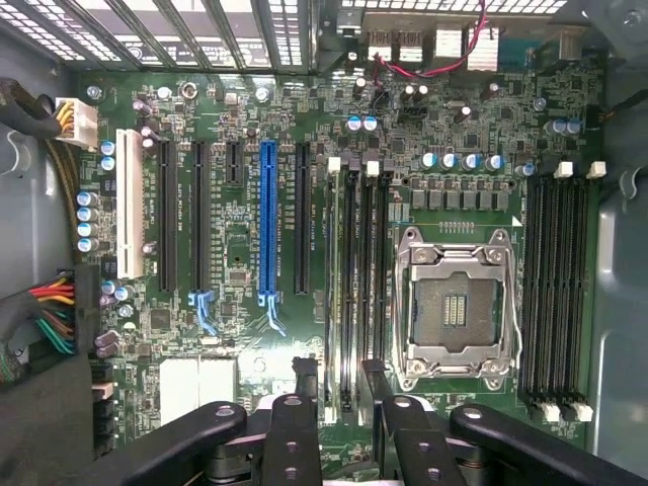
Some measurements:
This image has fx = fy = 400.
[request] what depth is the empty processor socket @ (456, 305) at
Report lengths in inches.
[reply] Looks like 9.7 inches.
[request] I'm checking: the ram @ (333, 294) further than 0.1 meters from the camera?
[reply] yes
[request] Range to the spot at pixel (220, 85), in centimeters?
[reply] Roughly 23.9 centimeters from the viewpoint.
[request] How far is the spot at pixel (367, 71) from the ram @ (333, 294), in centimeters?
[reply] 13.7 centimeters or so.
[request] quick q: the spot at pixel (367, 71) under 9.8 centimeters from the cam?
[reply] no
